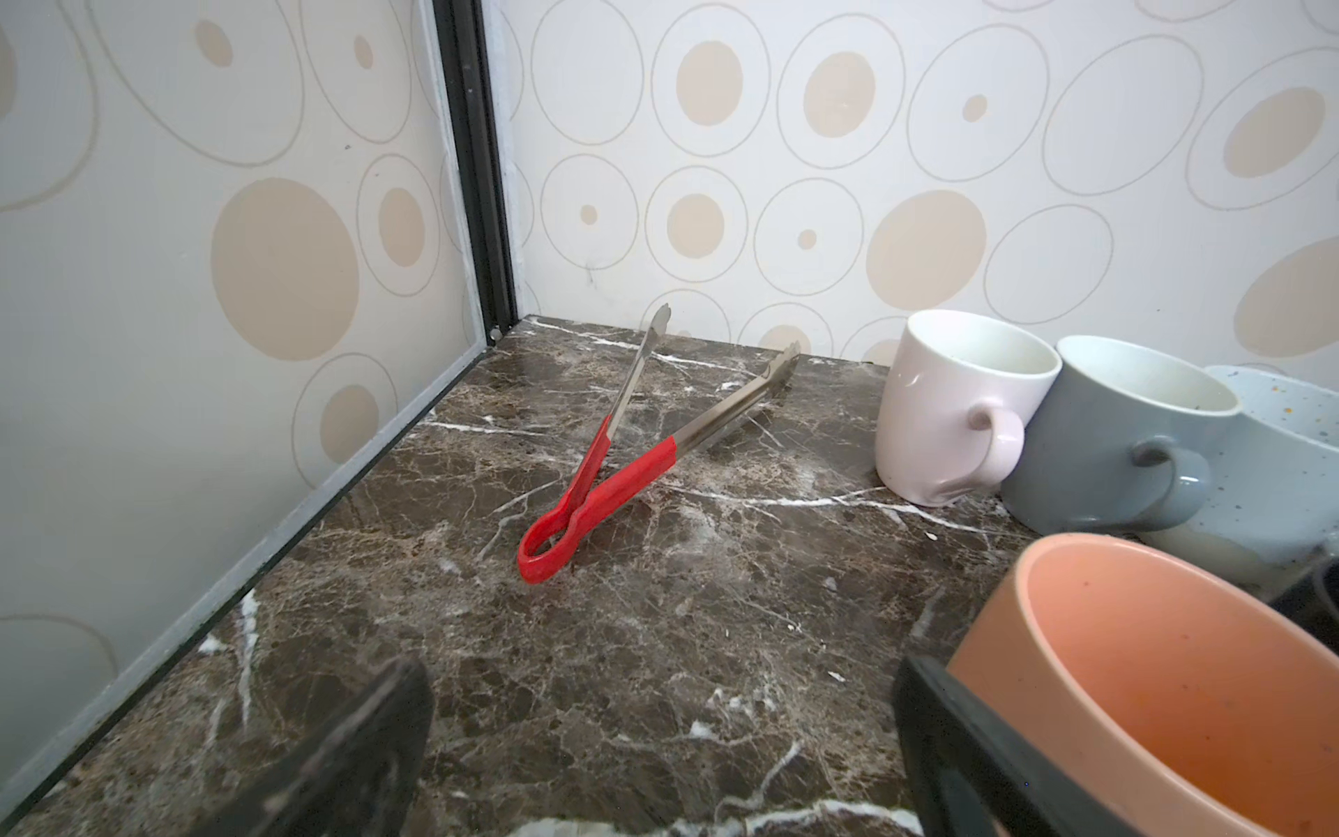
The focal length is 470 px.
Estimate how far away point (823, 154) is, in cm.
42.6
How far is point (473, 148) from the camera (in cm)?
43.9
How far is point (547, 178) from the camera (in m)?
0.474
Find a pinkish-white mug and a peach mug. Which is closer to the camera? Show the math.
Pinkish-white mug: pixel (957, 406), depth ≈ 25.7 cm
Peach mug: pixel (1159, 695), depth ≈ 17.1 cm
Comparison: 17.1 < 25.7
Closer to the camera: peach mug
